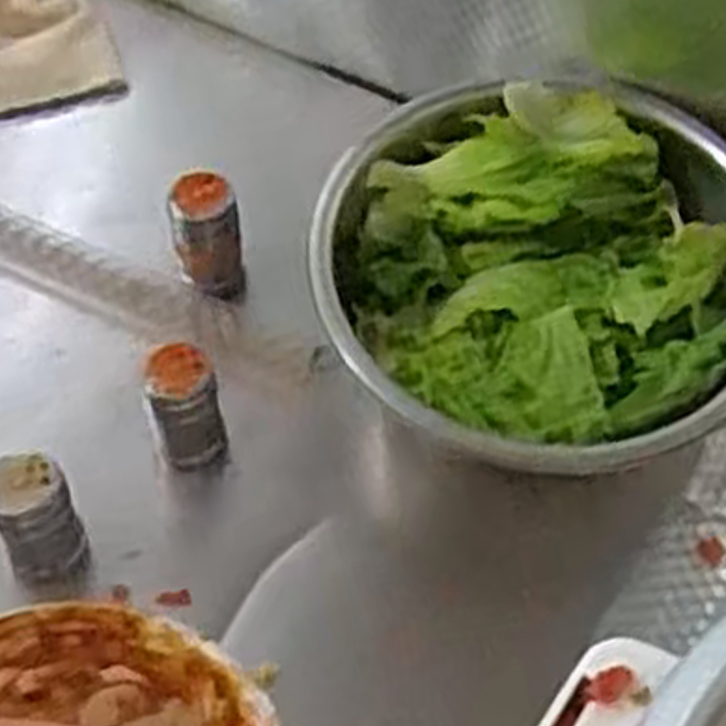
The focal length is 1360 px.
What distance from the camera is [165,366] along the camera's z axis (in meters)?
0.751

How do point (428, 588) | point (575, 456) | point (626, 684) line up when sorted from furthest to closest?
point (428, 588) > point (575, 456) > point (626, 684)

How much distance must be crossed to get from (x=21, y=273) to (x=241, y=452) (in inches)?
7.50

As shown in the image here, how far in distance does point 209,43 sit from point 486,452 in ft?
1.320

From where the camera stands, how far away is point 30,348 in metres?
0.854

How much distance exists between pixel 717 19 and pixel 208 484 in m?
0.410

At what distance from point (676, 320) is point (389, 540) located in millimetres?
209

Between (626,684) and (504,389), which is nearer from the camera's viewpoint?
(626,684)

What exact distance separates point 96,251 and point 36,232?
0.137 feet

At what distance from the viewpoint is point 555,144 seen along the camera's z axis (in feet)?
2.673

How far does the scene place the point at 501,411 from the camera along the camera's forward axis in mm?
759

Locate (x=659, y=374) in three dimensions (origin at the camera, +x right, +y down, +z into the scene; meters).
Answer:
(0.165, 0.006, 0.748)

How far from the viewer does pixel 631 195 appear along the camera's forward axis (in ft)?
2.647

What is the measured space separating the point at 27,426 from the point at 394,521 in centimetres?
22.7

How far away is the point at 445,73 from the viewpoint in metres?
0.890

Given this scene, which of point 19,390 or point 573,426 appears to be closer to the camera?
point 573,426

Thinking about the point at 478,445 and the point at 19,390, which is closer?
the point at 478,445

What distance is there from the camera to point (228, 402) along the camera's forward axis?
828 millimetres

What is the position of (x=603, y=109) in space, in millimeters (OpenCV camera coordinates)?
(147, -155, 816)

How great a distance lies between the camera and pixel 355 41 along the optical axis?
916mm

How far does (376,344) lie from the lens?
0.801m

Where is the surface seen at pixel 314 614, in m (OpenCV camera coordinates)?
(-0.027, 0.143, 0.781)

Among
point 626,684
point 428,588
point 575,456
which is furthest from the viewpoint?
point 428,588
